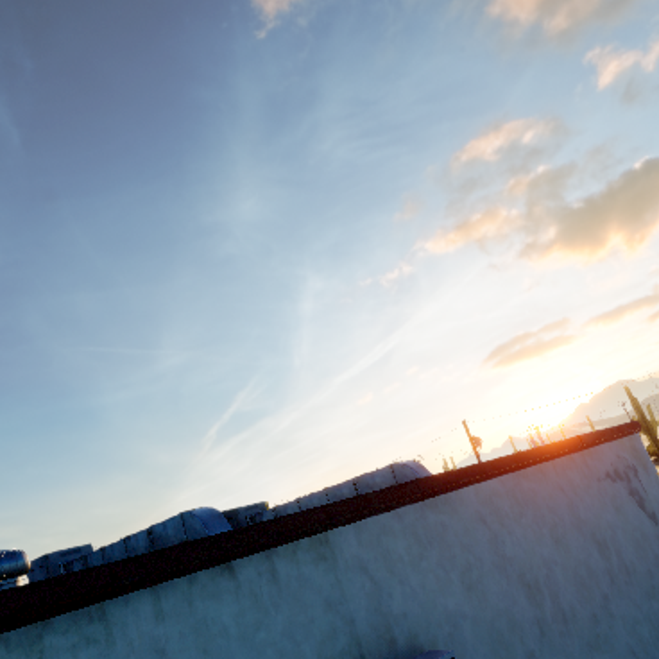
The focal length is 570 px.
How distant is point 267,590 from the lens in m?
5.14

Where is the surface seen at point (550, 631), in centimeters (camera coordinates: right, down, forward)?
(289, 410, 782)

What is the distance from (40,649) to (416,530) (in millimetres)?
4441

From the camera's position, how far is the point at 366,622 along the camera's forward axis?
5760 mm

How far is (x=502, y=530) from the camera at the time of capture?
8.10 m

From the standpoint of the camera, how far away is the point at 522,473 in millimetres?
9139

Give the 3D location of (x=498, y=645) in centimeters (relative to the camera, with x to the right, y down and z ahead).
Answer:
(199, 388, 698)

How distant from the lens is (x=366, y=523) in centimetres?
639

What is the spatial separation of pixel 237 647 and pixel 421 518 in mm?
3069

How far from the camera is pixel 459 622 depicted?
6.70m

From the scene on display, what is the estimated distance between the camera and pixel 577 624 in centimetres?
832

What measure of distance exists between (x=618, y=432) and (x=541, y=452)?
11.2ft

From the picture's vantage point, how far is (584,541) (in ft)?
31.1

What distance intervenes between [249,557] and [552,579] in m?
5.25

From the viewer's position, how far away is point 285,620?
16.8 ft

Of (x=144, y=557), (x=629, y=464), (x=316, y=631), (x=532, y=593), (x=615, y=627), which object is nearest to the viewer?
(x=144, y=557)

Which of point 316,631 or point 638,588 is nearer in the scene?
point 316,631

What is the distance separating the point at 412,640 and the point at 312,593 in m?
1.43

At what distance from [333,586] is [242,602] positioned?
1.13m

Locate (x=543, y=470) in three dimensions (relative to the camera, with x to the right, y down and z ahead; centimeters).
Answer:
(338, 237, 963)

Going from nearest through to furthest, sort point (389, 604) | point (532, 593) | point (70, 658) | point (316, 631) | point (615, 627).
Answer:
point (70, 658) < point (316, 631) < point (389, 604) < point (532, 593) < point (615, 627)

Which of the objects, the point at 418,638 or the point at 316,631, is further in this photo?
the point at 418,638
